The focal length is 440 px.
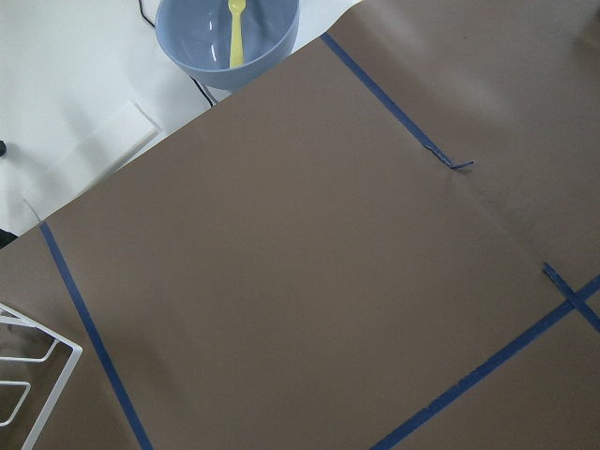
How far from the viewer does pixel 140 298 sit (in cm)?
45.2

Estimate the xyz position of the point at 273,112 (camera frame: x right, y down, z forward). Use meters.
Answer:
(-0.031, -0.131, 0.499)

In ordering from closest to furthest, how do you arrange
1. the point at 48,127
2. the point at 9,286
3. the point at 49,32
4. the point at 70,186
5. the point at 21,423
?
the point at 21,423, the point at 9,286, the point at 70,186, the point at 48,127, the point at 49,32

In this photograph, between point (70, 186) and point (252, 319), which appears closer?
point (252, 319)

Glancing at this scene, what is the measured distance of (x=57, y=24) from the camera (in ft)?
2.370

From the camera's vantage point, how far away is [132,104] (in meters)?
0.645

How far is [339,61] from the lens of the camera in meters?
0.507

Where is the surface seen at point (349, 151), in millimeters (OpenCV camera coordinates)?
(52, -82, 469)

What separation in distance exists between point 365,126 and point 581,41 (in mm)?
252

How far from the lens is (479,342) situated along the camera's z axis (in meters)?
0.391

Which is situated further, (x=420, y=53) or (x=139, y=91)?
(x=139, y=91)

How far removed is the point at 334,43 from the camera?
516 mm

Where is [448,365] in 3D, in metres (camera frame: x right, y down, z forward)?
(0.132, 0.123, 0.389)

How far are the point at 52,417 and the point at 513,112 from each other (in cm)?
55.9

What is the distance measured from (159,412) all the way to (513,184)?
40.8 cm

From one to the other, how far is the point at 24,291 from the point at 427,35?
0.534 m

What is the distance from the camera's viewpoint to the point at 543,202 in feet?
1.385

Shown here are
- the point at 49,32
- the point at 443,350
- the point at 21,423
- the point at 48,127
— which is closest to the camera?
the point at 443,350

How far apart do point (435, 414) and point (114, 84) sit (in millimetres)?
621

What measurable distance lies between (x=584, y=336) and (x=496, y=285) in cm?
8.2

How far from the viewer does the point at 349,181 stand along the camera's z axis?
0.458 metres

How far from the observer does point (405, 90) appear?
1.583 feet

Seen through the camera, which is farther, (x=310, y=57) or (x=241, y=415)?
(x=310, y=57)
